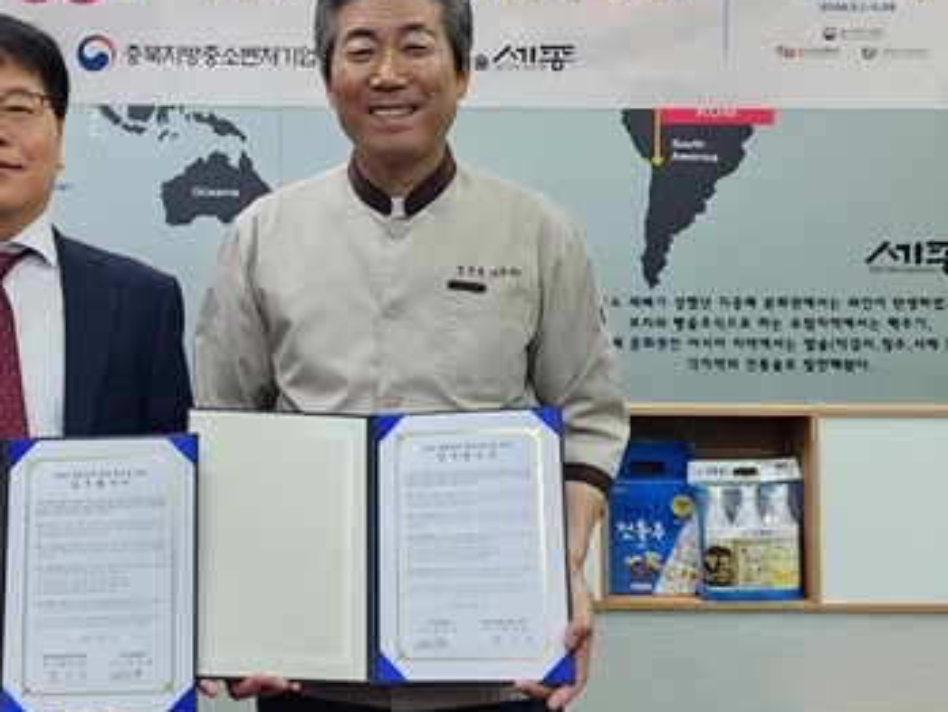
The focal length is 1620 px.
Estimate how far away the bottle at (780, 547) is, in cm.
370.3
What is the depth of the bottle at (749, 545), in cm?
373.0
